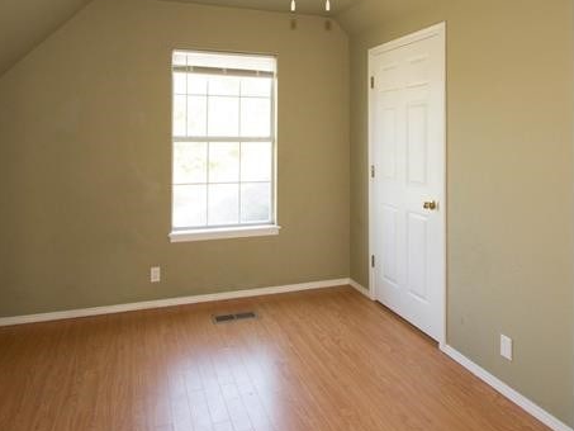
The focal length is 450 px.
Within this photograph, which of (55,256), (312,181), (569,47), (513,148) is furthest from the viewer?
(312,181)

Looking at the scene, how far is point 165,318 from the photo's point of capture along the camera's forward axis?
3640 mm

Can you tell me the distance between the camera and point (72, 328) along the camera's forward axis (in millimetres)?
3469

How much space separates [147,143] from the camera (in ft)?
12.1

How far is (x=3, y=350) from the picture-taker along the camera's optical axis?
10.3 ft

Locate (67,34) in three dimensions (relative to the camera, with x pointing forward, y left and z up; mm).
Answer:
(3392, 1691, 1397)

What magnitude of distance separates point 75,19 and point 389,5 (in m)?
2.43

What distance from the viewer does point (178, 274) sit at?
389 cm

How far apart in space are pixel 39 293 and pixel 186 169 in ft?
4.87

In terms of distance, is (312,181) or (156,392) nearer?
(156,392)

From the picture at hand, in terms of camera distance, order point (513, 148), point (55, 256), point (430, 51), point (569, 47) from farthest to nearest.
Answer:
point (55, 256) > point (430, 51) > point (513, 148) > point (569, 47)

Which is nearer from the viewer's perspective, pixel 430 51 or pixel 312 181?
pixel 430 51

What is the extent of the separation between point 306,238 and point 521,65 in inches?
96.5

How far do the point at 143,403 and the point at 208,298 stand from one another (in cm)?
153

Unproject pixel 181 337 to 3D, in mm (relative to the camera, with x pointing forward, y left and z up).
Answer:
(3306, 754, -872)

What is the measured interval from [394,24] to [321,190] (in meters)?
1.61

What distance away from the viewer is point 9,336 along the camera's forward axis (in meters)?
3.35

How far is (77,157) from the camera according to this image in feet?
11.6

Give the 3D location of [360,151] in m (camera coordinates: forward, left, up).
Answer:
(4.10, -0.69, 0.60)

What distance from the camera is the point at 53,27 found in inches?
127

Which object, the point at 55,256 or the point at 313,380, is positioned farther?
the point at 55,256

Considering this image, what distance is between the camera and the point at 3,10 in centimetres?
236

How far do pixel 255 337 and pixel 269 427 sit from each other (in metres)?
1.04
